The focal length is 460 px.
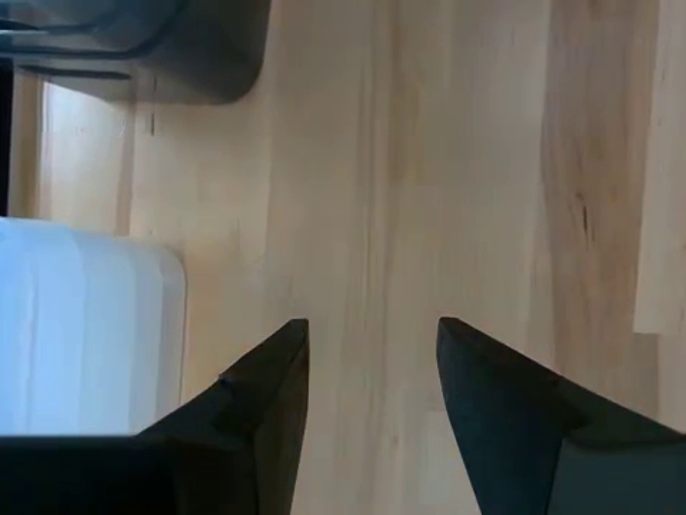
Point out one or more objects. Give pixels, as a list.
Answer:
- clear basket (19, 329)

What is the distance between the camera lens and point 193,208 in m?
0.259

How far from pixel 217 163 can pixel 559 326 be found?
0.632 ft

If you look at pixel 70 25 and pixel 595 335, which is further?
pixel 595 335

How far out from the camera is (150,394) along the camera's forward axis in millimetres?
246

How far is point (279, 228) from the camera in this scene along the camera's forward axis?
9.71 inches

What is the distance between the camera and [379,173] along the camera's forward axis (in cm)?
23.3

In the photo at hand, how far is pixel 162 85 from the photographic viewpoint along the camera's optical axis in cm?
21.8

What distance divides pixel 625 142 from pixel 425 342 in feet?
0.418

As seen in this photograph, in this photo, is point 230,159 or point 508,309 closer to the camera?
point 508,309

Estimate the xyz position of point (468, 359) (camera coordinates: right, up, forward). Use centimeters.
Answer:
(2.3, -1.9, 8.5)

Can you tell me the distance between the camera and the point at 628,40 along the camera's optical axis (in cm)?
20.4

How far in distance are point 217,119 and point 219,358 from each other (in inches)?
5.21

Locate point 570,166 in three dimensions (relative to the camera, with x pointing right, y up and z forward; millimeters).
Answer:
(103, 41, 211)

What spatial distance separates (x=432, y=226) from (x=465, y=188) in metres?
0.024

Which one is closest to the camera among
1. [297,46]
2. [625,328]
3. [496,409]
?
[496,409]

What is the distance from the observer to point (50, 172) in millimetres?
284

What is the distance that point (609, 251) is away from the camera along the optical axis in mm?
207
